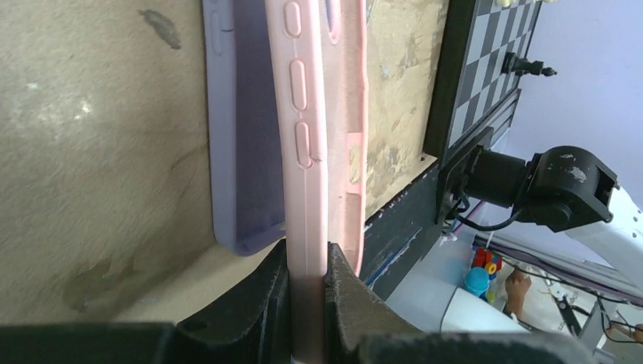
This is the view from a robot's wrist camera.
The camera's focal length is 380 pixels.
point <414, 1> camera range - 23.2 cm.
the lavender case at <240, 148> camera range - 12.8 cm.
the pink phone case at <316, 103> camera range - 9.2 cm.
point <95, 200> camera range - 10.7 cm.
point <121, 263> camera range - 12.1 cm.
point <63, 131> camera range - 9.5 cm.
